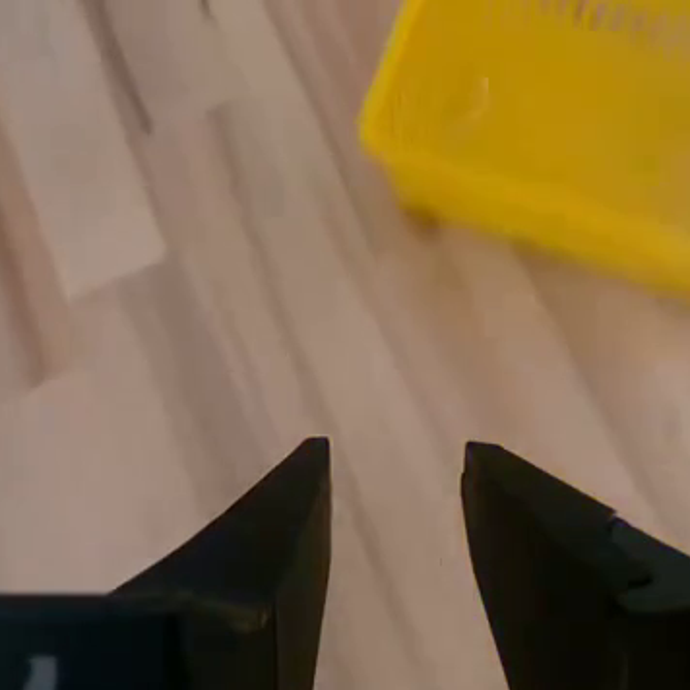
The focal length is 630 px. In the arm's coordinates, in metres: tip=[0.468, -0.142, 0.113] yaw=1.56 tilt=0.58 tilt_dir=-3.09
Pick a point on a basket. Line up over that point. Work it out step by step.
Basket: pixel (669, 136)
Where the gripper would land: (389, 477)
Offset right in the image ~ 0.109 m
Offset up in the image ~ 0.128 m
Image right, in the arm's axes = (cos(yaw), sin(yaw)) = (cos(1.56), sin(1.56)) = (0.011, 1.000)
Image up, in the arm's axes = (-sin(yaw), cos(yaw)) = (-1.000, 0.011)
Move = offset right * image right + offset up * image up = 0.109 * (0.011, 1.000) + 0.128 * (-1.000, 0.011) = (-0.127, 0.110) m
Target = tip + move = (0.468, -0.142) + (-0.127, 0.110) = (0.341, -0.032) m
Distance to move = sqrt((-0.127)**2 + 0.110**2) = 0.168 m
Lined up to begin with (within 0.02 m)? 0.168 >= 0.02, so no
